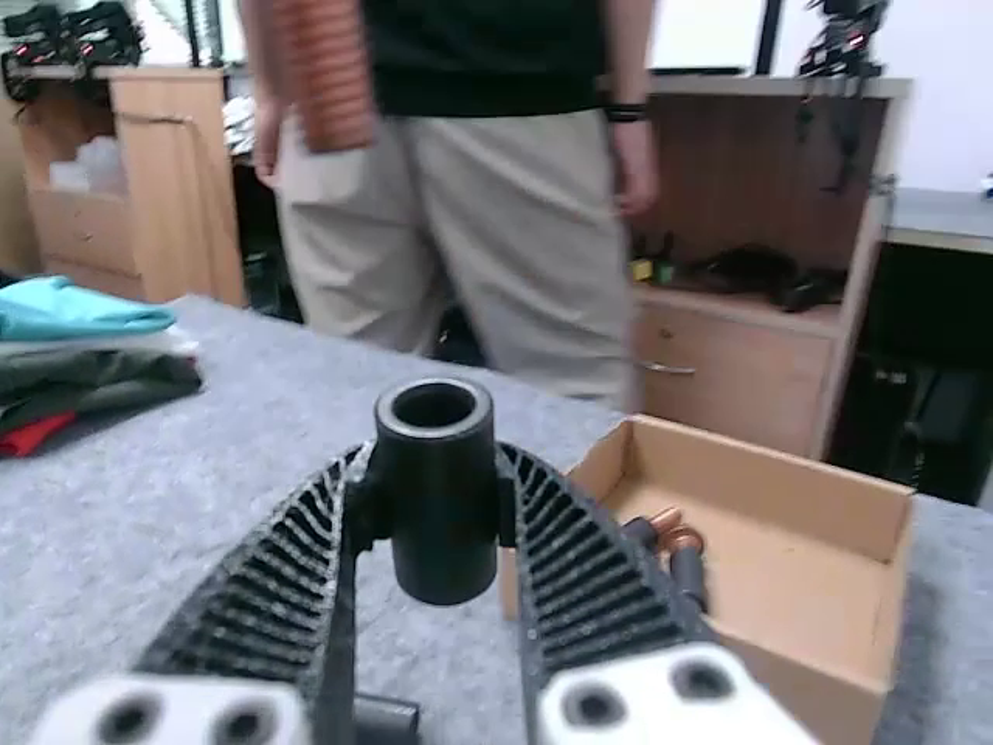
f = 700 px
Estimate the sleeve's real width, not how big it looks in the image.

About 20 mm across.

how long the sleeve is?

Estimated 42 mm.

